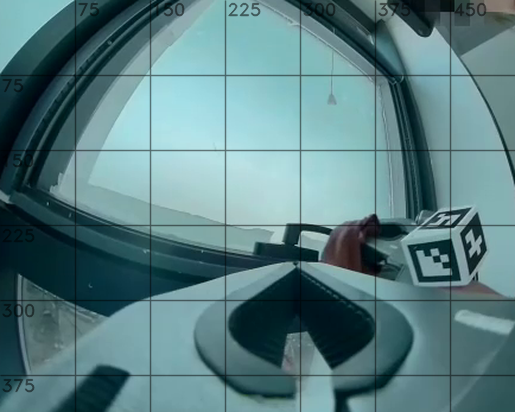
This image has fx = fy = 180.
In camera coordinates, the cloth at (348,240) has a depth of 9.4 in.
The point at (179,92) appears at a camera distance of 11.3 in.
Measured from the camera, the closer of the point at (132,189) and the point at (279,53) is the point at (132,189).
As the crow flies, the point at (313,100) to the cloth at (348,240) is 14.5 in.
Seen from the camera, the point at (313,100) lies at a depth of 15.8 in.
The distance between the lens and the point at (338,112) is 17.0 in.
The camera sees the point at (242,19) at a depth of 13.7 in.
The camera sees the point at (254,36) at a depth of 14.1 in.
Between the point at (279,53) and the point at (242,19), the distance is 6.2 in.
